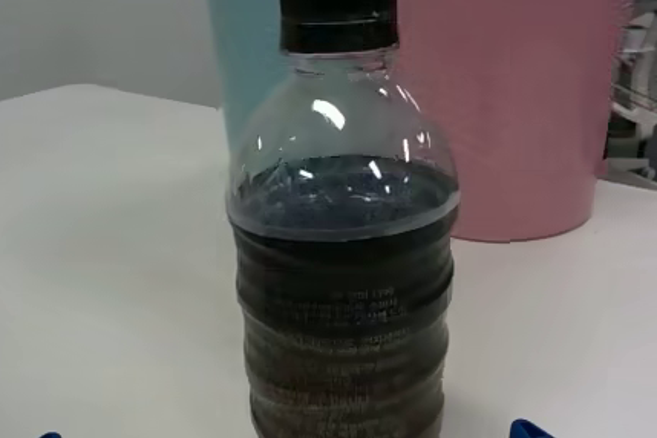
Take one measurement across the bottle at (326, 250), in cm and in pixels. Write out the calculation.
Real size ≈ 6.3 cm
Edges: (236, 250), (451, 250)
Size in the image = 451 − 236 = 215 px
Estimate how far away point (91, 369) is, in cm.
31.4
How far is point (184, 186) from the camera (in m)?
0.544
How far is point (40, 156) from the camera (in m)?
0.653
